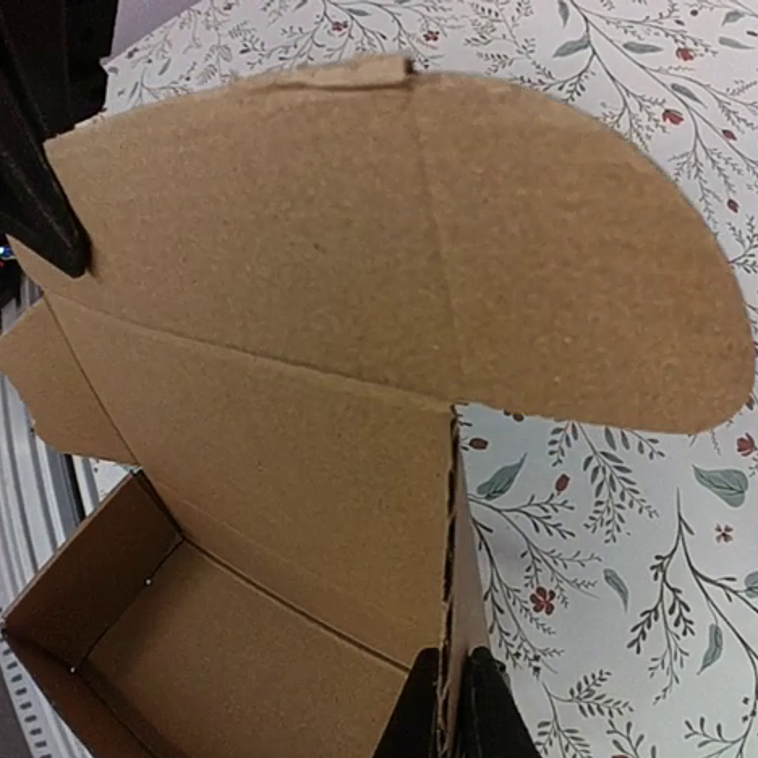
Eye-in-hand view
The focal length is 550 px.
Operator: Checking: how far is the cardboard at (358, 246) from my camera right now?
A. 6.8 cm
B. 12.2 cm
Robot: A
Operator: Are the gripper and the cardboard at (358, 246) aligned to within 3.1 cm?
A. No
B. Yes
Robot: A
